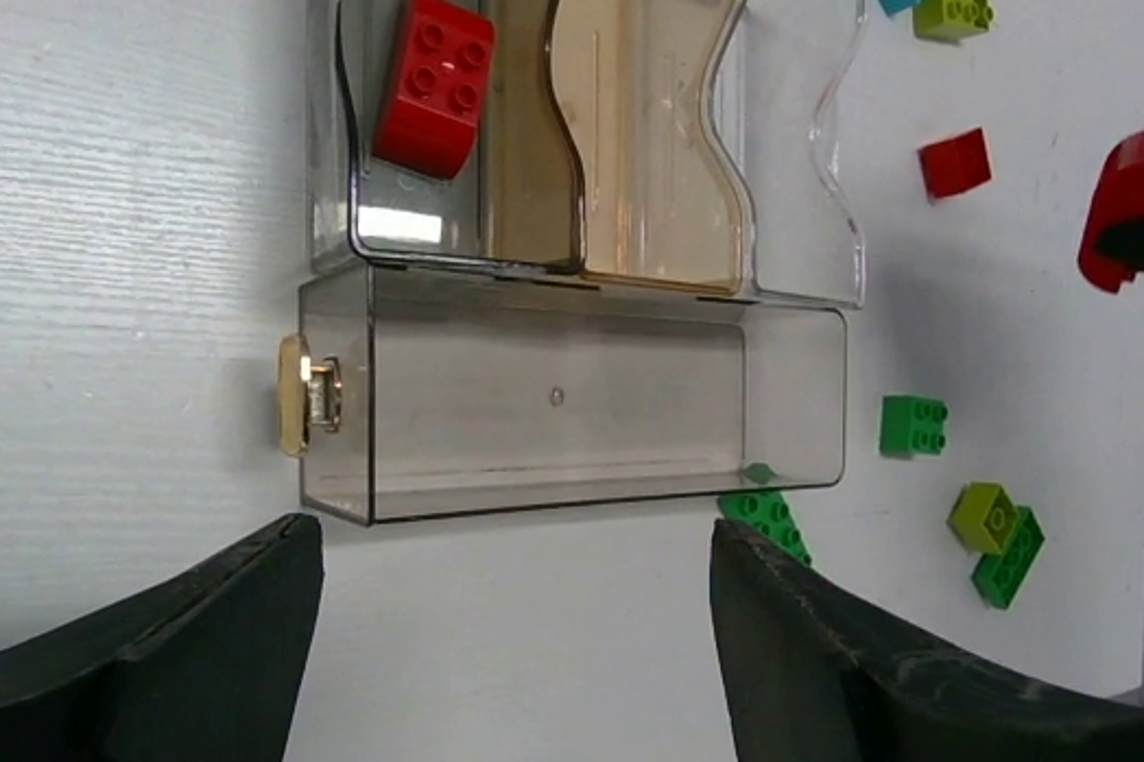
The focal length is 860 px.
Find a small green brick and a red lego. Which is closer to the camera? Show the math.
Small green brick: at (998, 575), depth ≈ 54.2 cm
Red lego: at (431, 116), depth ≈ 30.2 cm
Comparison: 30.2 < 54.2
Closer: red lego
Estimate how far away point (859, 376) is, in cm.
47.7
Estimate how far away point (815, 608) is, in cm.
10.0
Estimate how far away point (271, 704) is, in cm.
12.5
